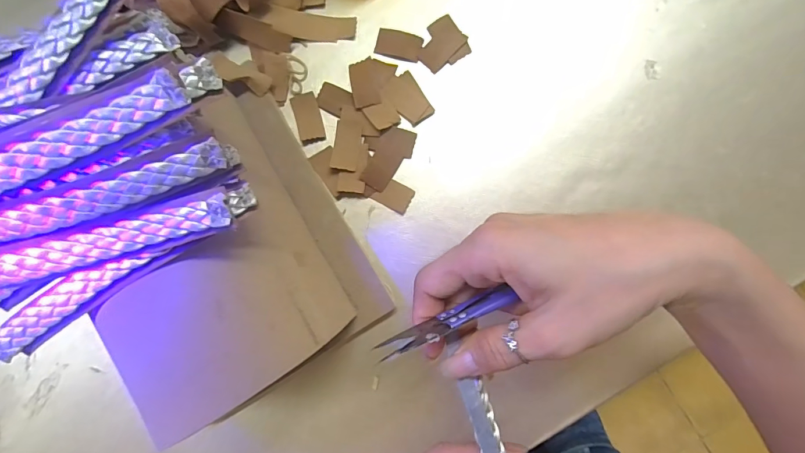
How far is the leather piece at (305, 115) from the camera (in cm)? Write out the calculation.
Opposite edges: (301, 93), (314, 142)
Physical size ≈ 3.8 cm
Size in the image = √((314 − 301)² + (142 − 93)²) = 51 px
Focal length ≈ 400 px
Depth = focal length × physical size ÷ size in the image = 400 × 3.8 ÷ 51 = 29.8 cm
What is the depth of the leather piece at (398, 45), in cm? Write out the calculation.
Opposite edges: (377, 36), (422, 48)
Physical size ≈ 3.4 cm
Size in the image = √((422 − 377)² + (48 − 36)²) = 47 px
Depth = focal length × physical size ÷ size in the image = 400 × 3.4 ÷ 47 = 28.9 cm
